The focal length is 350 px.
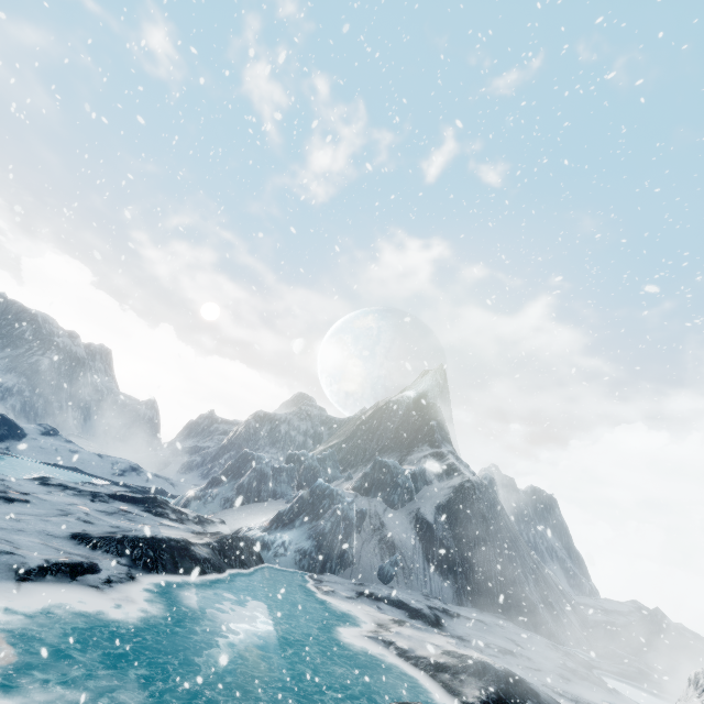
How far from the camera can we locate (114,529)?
16000mm

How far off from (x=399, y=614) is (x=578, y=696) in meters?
7.68

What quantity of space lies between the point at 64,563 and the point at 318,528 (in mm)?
18117

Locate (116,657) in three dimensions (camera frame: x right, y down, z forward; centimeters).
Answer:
(-516, 667, 770)

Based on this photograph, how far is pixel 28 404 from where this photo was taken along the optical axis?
258 ft

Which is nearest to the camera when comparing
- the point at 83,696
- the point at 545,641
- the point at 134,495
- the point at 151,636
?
the point at 83,696

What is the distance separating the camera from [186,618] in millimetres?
10617

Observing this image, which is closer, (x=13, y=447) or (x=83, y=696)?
(x=83, y=696)

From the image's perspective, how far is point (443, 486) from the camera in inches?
1469

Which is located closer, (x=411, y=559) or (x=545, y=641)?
(x=545, y=641)

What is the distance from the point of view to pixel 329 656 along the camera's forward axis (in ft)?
36.5

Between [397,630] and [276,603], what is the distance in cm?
527

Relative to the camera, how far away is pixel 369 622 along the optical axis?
15.6 metres

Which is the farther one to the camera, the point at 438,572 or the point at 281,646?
the point at 438,572

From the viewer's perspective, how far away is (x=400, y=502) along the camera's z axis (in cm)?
3350

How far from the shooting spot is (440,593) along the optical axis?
25156mm

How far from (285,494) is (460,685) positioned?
31.5 m

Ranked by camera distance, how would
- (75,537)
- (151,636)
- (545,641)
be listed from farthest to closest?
(545,641) > (75,537) > (151,636)

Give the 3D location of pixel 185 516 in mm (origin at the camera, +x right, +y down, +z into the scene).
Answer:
(-12391, 12227, 26172)

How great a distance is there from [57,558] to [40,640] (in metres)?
4.18

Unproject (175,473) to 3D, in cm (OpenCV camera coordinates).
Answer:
(-3940, 2713, 7856)

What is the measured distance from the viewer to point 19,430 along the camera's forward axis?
4731cm

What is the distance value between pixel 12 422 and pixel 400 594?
5491cm
